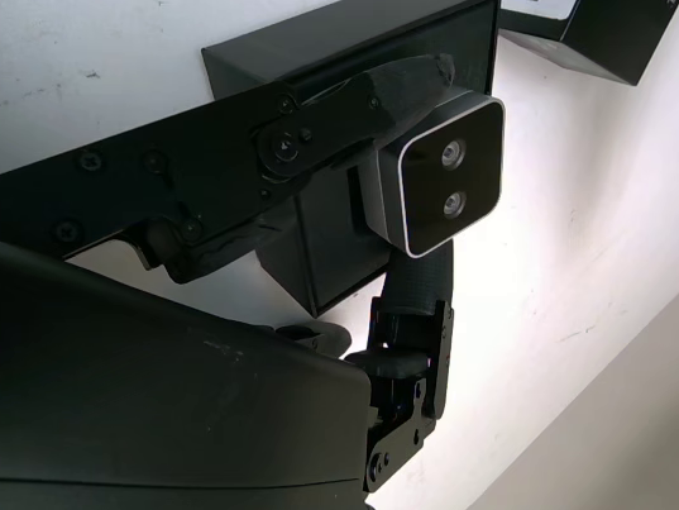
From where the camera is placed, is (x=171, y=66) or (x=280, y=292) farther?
(x=280, y=292)

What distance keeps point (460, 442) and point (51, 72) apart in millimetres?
467

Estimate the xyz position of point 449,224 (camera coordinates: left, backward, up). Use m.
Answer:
(-0.031, -0.142, 0.009)

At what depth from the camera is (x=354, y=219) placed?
15.9 centimetres

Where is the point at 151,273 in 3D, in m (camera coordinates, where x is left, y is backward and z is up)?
(0.065, -0.170, -0.006)

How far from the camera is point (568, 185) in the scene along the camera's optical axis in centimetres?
34.9

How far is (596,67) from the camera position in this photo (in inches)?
8.78

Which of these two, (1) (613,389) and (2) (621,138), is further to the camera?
(1) (613,389)

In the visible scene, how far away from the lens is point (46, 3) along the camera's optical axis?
11.5 cm

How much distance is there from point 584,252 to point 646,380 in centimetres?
77.9

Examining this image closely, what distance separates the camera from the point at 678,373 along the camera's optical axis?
1.03 m

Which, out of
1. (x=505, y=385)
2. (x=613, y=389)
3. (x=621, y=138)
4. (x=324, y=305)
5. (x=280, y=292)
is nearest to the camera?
(x=324, y=305)

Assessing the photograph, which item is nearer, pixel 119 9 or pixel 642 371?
pixel 119 9

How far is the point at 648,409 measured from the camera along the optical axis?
39.56 inches

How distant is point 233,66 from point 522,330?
38.1 cm

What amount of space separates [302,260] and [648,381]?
1126mm

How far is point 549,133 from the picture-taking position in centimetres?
29.5

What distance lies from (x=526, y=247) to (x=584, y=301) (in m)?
0.20

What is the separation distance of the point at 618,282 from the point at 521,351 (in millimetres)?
182

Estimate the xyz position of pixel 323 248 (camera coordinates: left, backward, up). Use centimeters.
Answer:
(0.5, -15.7, 0.2)

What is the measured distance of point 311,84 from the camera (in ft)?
0.41

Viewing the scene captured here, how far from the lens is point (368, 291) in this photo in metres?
0.26

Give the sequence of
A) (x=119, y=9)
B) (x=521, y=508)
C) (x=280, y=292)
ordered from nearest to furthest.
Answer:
(x=119, y=9) → (x=280, y=292) → (x=521, y=508)
